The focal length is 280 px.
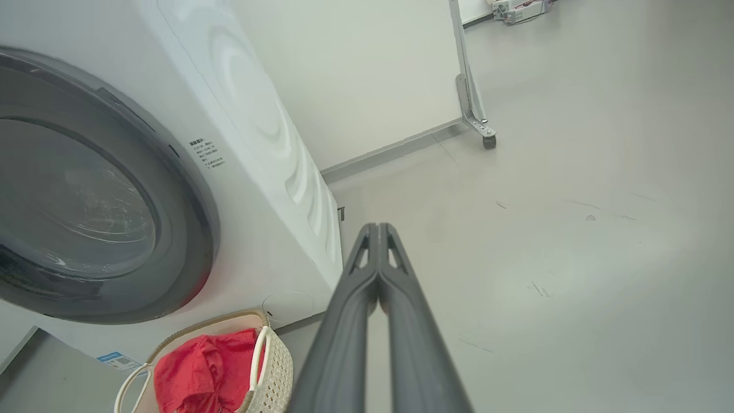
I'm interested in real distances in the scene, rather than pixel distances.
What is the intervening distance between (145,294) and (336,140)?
759mm

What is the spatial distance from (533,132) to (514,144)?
85 millimetres

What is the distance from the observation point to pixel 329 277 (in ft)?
1.993

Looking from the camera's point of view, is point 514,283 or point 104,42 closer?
point 104,42

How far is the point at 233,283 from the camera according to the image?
1.795 ft

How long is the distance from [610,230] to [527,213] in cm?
16.5

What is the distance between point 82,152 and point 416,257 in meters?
0.646

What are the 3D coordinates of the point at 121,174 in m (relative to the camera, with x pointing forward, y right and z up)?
(0.410, -0.364, 0.083)

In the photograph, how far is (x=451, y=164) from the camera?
958 mm

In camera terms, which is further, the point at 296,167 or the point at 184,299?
the point at 296,167

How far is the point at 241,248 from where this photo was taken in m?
0.505

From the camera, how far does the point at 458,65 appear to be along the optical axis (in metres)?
0.922

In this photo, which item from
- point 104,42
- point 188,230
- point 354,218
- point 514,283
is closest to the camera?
point 104,42

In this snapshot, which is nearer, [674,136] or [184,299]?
[184,299]

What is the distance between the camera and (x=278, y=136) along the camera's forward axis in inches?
25.63

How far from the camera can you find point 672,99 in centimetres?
75.6

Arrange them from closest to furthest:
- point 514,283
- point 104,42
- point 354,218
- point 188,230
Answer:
point 104,42 → point 188,230 → point 514,283 → point 354,218

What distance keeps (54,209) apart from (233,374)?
42.4cm

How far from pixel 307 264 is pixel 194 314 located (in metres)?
0.262

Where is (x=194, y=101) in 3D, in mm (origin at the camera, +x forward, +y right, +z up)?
(364, -225, 168)

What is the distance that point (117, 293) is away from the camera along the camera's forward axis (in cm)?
49.7

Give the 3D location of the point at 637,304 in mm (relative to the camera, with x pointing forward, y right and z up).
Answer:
(440, 442, -121)

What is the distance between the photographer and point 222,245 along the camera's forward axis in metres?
0.495
